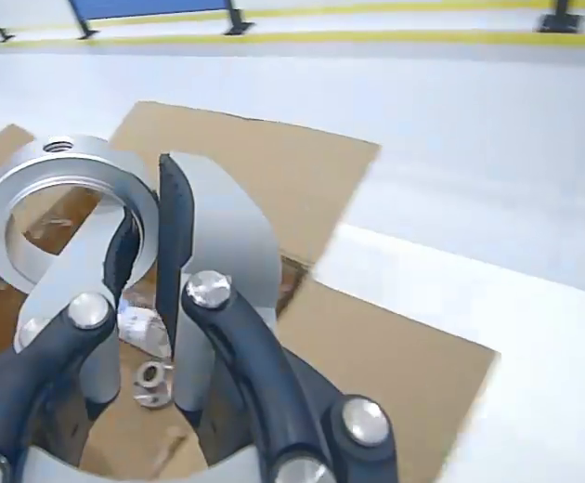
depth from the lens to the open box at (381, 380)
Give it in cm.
28.7 cm
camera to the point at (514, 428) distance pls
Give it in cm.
42.4 cm
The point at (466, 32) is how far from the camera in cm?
193.0 cm
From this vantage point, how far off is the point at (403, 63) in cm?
191.3 cm
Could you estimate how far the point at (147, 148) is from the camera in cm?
46.8 cm
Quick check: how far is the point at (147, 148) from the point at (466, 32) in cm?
185.3 cm
